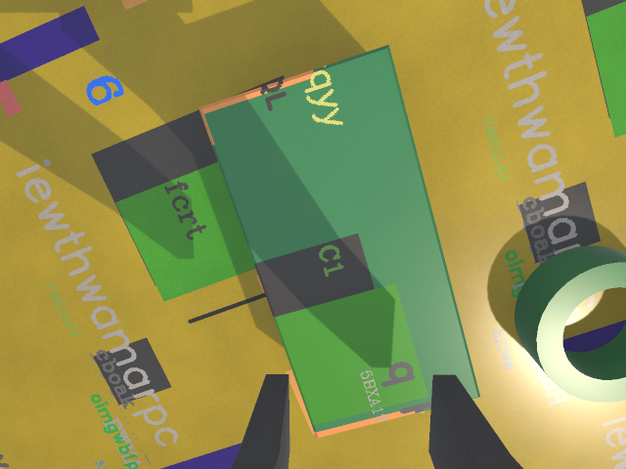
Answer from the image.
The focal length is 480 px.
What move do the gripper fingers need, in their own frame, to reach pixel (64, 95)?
left by 9.4cm, up by 7.9cm and forward by 5.8cm
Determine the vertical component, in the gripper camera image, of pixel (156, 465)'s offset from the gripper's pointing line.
down by 6.3cm
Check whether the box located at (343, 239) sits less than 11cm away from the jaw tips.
yes
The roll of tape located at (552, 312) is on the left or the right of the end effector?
right
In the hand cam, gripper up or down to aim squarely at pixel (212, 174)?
up
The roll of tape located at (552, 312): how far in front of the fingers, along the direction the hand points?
3.8cm
